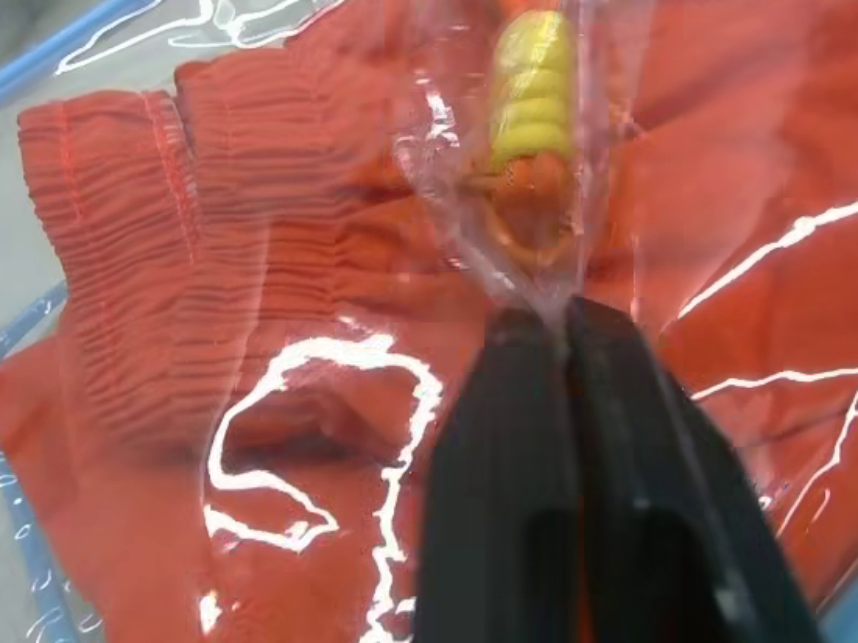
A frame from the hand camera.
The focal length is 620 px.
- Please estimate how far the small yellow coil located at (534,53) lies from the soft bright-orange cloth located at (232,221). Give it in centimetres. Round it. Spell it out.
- seven centimetres
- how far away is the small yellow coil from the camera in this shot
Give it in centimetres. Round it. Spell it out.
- eleven centimetres
